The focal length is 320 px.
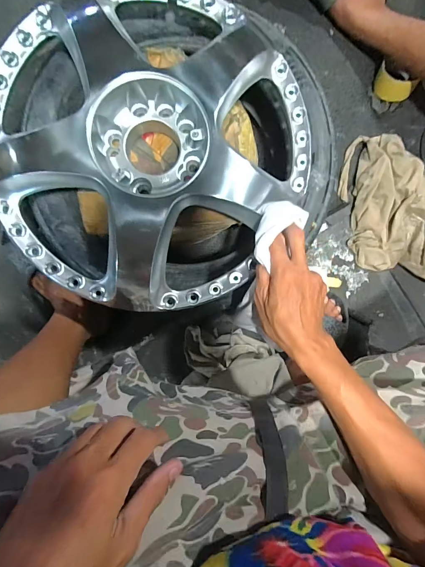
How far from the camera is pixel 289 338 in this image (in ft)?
1.213

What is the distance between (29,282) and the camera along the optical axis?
60.0cm

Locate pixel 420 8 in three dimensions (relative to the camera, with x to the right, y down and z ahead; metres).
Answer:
(0.458, -0.605, 0.692)

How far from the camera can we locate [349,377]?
34.9 centimetres

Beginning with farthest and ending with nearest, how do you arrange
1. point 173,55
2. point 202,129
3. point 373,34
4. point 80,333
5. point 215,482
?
1. point 373,34
2. point 80,333
3. point 173,55
4. point 202,129
5. point 215,482

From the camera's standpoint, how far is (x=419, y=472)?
0.302m

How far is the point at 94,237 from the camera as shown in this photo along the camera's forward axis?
50.0 centimetres

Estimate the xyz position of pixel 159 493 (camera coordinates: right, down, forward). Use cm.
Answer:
(-4.0, 16.0, 24.2)

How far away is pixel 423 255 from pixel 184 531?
70.0cm

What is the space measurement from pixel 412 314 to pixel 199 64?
64.7cm

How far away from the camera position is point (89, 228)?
0.479 meters

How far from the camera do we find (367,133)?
0.680 meters

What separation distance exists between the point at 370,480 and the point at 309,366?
0.126 metres

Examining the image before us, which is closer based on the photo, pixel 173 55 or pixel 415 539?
pixel 415 539

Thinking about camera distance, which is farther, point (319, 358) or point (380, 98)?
point (380, 98)

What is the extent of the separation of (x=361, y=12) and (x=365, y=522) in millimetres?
818

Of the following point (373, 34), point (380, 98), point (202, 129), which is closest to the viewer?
point (202, 129)

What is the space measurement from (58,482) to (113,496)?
0.126 ft

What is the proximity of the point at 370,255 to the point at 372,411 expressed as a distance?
42.8 cm

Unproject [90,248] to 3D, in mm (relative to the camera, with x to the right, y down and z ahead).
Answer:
(-192, -56, 500)

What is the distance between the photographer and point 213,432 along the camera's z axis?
35.1 cm

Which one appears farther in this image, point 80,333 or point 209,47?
point 80,333

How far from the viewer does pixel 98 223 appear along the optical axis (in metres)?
0.483
